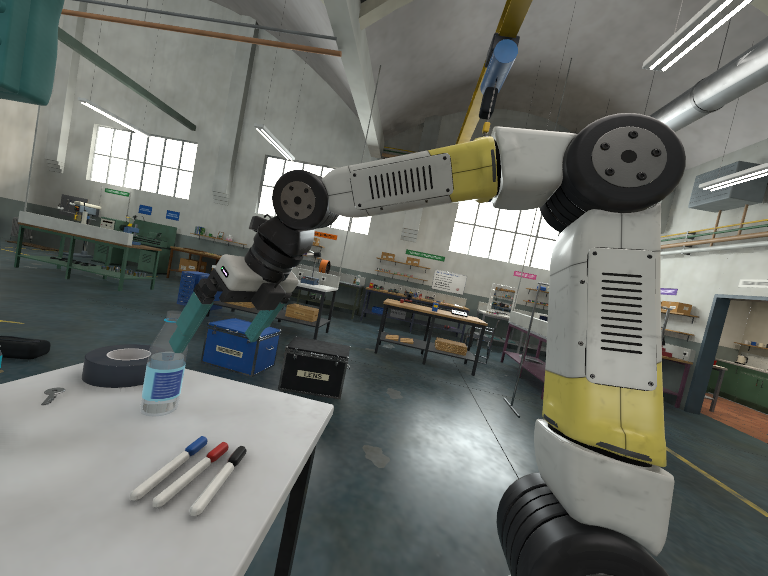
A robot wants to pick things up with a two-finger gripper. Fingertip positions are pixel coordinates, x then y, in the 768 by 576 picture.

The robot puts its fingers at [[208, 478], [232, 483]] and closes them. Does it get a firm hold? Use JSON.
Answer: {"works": true}

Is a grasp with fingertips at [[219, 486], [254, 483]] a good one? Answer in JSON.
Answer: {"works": false, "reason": "finger_hits_object"}

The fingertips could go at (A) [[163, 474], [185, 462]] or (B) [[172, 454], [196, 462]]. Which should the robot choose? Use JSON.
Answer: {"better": "B", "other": "too_narrow"}

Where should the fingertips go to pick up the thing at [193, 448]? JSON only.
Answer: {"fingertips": [[170, 457], [195, 466]]}

